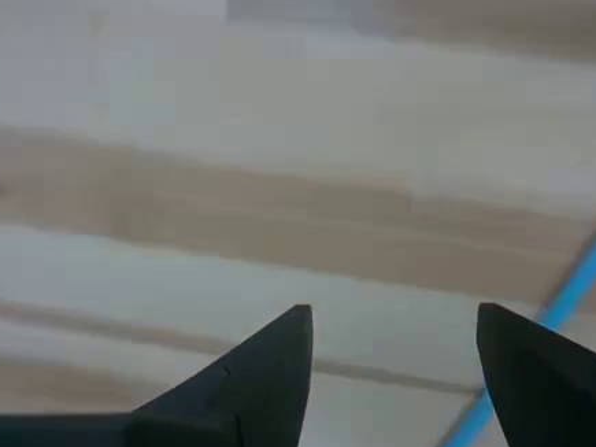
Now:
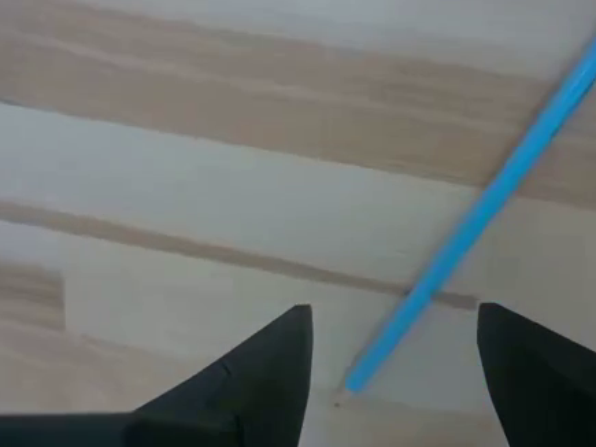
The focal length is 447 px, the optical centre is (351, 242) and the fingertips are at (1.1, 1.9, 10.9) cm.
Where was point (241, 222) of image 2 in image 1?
[334, 338]
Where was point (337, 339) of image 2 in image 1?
[416, 435]
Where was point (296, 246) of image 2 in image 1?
[380, 356]
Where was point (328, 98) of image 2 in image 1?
[412, 236]
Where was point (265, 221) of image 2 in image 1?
[354, 336]
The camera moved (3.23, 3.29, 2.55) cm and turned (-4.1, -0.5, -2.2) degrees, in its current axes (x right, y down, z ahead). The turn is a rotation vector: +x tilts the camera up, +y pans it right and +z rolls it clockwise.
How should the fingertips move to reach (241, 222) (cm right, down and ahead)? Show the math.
Same point in image 1: (334, 338)
Lens distortion: small
With the camera's turn undone = (334, 338) rotated by (4.1, 0.5, 2.2) degrees = (335, 304)
Shift in x = 335 - 241 = 94 px
Pixels from centre = 335 - 351 = -16 px
Depth = (focal length · move right - pixels from centre · move ahead) / shift = (447 · 3.23 - (-16) · 2.55) / 94 = (1443.81 - (-40.8)) / 94 = 1484.61 / 94 = 15.8 cm
Right of the camera = (x - centre x) · depth / focal length = (241 - 351) · 15.8 / 447 = -3.9 cm
Down from the camera = (y - centre y) · depth / focal length = (222 - 242) · 15.8 / 447 = -0.7 cm
Offset = (right, down, depth) - fingertips = (-3.9, -0.7, 15.8) - (1.1, 1.9, 10.9) = (-5.0, -2.6, 4.9) cm
Would closing now pinch that exact spot? no
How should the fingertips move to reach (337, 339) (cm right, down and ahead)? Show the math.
Same point in image 1: (416, 435)
Lens distortion: small
With the camera's turn undone = (416, 435) rotated by (4.1, 0.5, 2.2) degrees = (411, 401)
Shift in x = 411 - 337 = 74 px
Pixels from centre = 411 - 351 = 60 px
Depth = (focal length · move right - pixels from centre · move ahead) / shift = (447 · 3.23 - 60 · 2.55) / 74 = (1443.81 - 153) / 74 = 1290.81 / 74 = 17.4 cm
Right of the camera = (x - centre x) · depth / focal length = (337 - 351) · 17.4 / 447 = -0.5 cm
Down from the camera = (y - centre y) · depth / focal length = (339 - 242) · 17.4 / 447 = 3.8 cm
Offset = (right, down, depth) - fingertips = (-0.5, 3.8, 17.4) - (1.1, 1.9, 10.9) = (-1.6, 1.9, 6.5) cm
Would closing now pinch that exact spot? no
